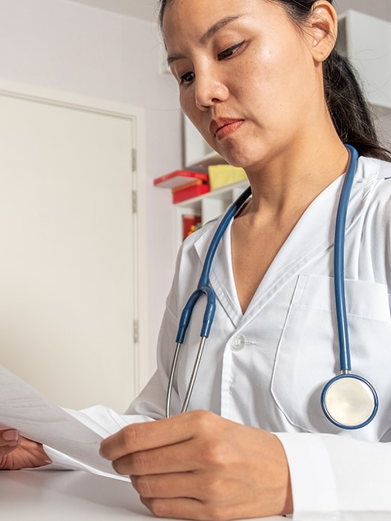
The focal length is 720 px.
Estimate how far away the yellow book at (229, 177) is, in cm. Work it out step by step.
Edges: (208, 181), (245, 171)
True span ≈ 19.0 cm
Span in pixels = √((245 - 208)² + (181 - 171)²) = 38 px
Depth = focal length · true span / span in pixels = 720 · 19.0 / 38 = 360.0 cm
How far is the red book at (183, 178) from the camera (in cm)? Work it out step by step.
Edges: (152, 184), (206, 173)
True span ≈ 29.3 cm
Span in pixels = √((206 - 152)² + (184 - 173)²) = 55 px
Depth = focal length · true span / span in pixels = 720 · 29.3 / 55 = 383.6 cm
